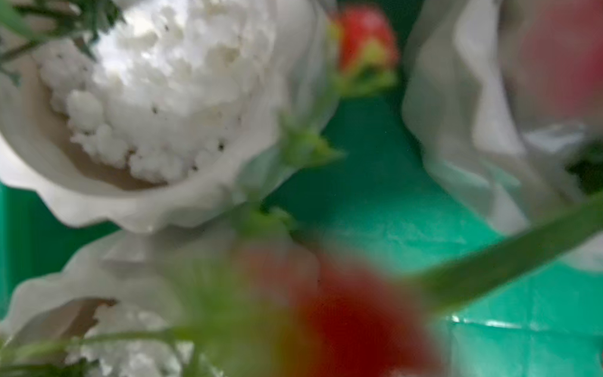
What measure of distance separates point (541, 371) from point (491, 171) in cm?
11.0

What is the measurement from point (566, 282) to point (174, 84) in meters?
0.146

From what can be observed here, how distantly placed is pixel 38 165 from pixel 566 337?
17.6 centimetres

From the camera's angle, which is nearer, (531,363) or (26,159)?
(26,159)

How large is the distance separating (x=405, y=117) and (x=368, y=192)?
29 mm

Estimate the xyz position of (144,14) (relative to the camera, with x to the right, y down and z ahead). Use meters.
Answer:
(-0.038, -0.039, 0.093)

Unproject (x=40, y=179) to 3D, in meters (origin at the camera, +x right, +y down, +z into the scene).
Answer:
(-0.060, -0.002, 0.087)

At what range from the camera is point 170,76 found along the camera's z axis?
0.096 meters

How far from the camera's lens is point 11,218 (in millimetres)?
114

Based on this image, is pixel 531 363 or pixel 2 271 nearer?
pixel 2 271

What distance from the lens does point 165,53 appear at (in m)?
0.095

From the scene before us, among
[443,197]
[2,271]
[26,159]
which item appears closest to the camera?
[26,159]

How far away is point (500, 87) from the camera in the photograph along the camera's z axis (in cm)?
7.4

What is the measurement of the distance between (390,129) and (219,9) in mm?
81

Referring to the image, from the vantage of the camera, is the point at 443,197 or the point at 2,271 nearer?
the point at 2,271

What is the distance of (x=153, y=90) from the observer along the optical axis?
9.8 cm

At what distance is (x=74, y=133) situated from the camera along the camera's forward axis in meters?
0.100

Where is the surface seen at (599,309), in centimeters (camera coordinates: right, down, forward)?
(10.3, 3.9, 14.8)

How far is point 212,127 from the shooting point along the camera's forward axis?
0.099 meters

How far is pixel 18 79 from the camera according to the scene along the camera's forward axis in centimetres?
8.8

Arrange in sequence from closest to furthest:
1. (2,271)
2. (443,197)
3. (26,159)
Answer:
1. (26,159)
2. (2,271)
3. (443,197)

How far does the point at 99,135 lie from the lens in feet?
0.328

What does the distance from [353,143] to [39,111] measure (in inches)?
4.09
